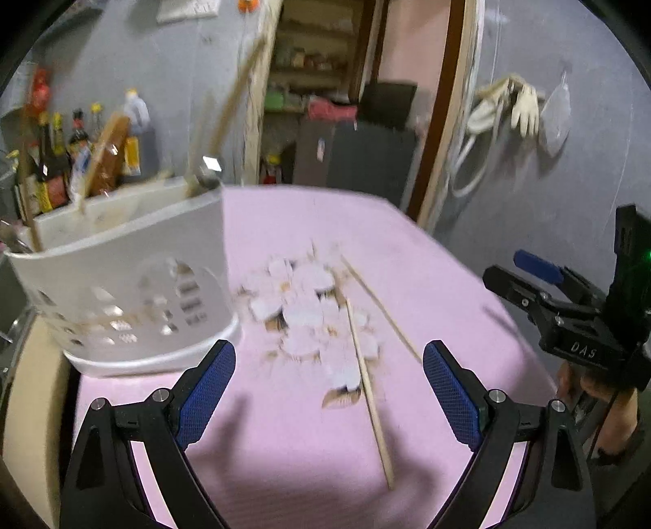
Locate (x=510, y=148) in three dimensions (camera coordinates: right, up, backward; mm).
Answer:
(656, 450, -625)

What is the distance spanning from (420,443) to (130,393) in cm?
22.3

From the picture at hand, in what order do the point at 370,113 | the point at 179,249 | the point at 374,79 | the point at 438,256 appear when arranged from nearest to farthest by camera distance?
the point at 179,249
the point at 438,256
the point at 370,113
the point at 374,79

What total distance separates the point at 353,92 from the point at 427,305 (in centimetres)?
190.3

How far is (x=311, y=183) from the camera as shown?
1258mm

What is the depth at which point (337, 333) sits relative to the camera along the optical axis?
0.722ft

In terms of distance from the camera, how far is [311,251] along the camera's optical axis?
31.8 cm

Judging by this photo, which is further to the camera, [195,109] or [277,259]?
[195,109]

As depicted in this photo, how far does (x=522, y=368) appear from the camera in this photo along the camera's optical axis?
0.664 ft

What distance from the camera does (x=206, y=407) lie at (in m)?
0.077

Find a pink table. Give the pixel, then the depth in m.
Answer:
[285, 468], 0.121 m

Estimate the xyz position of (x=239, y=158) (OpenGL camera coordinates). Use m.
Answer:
(-0.248, 0.327, -0.622)

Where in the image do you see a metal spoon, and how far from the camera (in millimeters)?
[206, 175], 118 millimeters

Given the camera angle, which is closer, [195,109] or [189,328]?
[189,328]

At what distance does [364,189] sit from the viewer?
3.958ft

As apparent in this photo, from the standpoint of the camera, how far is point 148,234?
10.0 cm

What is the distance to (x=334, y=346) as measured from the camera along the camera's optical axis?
0.676ft

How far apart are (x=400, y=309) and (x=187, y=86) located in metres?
0.705

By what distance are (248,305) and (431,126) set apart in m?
0.999

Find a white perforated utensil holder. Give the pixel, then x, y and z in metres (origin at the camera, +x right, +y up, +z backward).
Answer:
[130, 285], at (-0.109, -0.006, -0.108)

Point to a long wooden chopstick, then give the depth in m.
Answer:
(368, 391), 0.177 m
